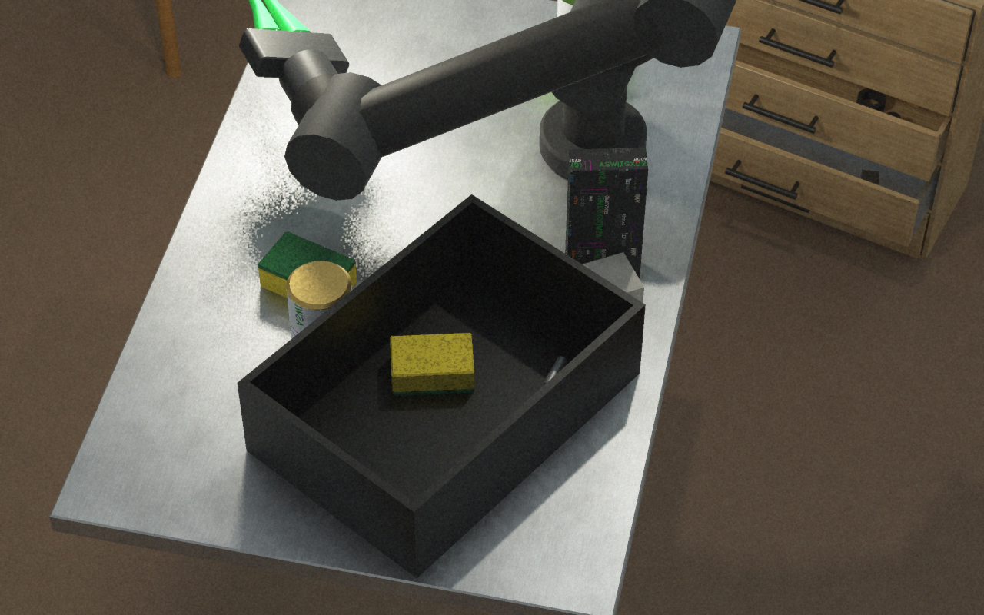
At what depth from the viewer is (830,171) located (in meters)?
3.562

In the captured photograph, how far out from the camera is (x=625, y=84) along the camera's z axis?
8.462 ft

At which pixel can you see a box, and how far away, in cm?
[606,204], 249.3 cm

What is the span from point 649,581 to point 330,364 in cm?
100.4

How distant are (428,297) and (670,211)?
33.6cm

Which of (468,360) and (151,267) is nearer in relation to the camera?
(468,360)

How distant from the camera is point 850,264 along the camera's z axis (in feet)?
12.225

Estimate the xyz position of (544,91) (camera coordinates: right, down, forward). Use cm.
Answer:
(6.1, -25.1, 252.0)

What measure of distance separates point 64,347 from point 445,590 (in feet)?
4.831

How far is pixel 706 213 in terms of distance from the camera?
12.486 ft

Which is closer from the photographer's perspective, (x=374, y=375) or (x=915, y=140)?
(x=374, y=375)

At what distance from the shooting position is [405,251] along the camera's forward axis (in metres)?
2.463

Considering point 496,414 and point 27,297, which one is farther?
point 27,297

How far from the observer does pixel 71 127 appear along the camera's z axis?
3.947 metres

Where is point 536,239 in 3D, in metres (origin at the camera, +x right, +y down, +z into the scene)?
(0.051, -0.078, 2.476)

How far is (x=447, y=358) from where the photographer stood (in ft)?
8.078

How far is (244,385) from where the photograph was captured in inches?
91.82

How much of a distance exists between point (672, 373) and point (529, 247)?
44.04 inches
